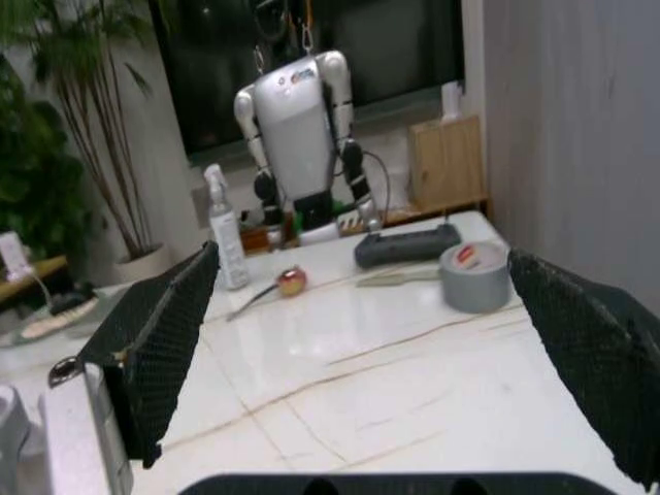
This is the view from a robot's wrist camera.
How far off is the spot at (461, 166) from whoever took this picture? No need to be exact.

2.1 m

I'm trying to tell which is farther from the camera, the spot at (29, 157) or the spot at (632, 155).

the spot at (29, 157)

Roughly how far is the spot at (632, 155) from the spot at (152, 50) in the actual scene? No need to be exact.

2.8 m

